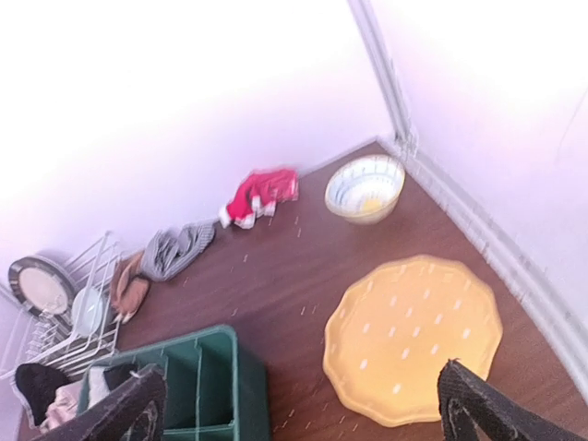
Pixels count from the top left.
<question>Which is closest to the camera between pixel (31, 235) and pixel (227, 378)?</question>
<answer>Pixel (227, 378).</answer>
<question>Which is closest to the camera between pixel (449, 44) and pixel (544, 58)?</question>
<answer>Pixel (544, 58).</answer>
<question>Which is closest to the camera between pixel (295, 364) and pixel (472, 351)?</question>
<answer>Pixel (472, 351).</answer>
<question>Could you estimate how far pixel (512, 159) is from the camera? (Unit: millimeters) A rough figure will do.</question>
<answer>308 mm.</answer>
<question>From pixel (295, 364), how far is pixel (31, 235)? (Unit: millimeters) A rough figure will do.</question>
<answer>709 mm.</answer>
